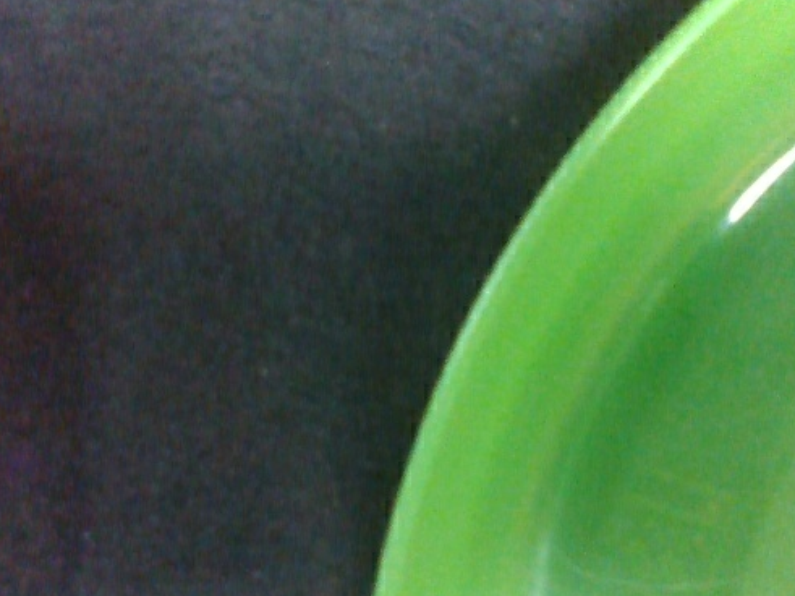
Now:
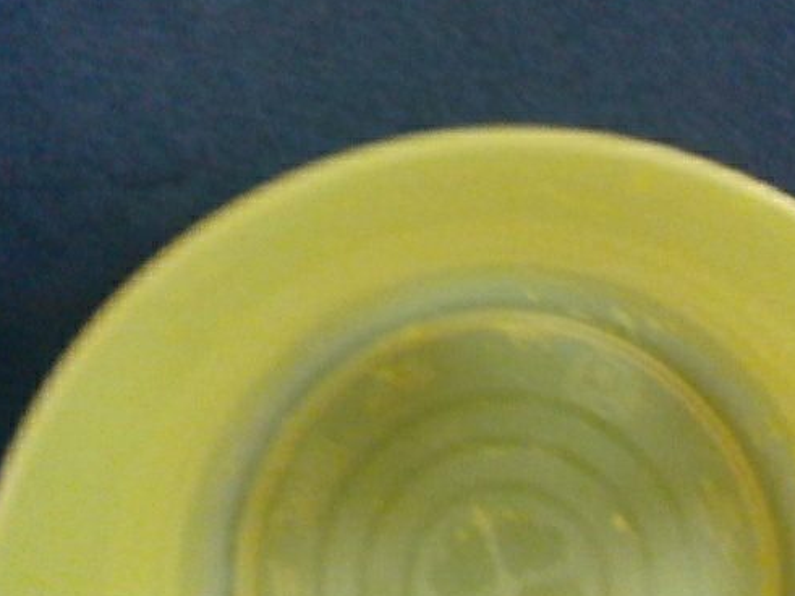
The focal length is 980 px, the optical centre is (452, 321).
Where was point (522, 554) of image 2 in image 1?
out of view
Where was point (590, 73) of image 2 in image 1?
out of view
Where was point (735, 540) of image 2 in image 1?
out of view
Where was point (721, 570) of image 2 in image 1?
out of view
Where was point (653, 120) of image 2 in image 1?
out of view
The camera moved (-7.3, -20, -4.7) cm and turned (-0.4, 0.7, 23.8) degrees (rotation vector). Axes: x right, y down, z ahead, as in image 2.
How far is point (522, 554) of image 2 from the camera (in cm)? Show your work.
Match in image 1: out of view, so can't triangulate
Depth ≈ 15.1 cm
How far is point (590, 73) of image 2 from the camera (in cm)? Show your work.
Match in image 1: out of view, so can't triangulate
Depth ≈ 15.2 cm
